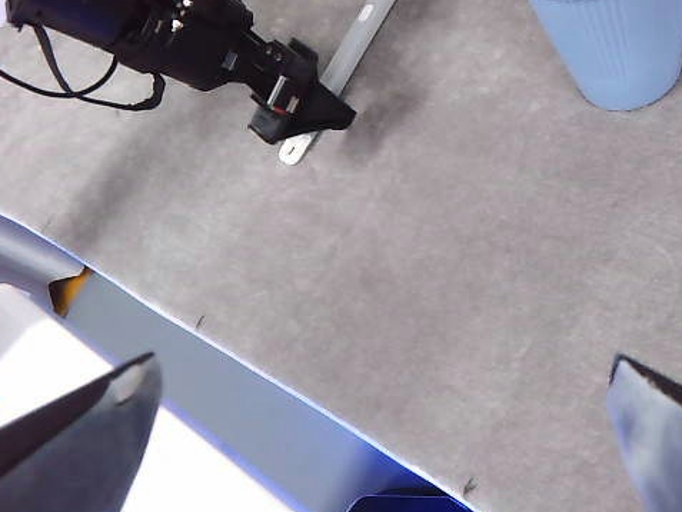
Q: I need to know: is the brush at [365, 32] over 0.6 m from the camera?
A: No
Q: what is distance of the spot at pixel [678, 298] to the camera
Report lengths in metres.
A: 0.297
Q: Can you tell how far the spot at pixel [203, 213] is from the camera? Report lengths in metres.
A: 0.489
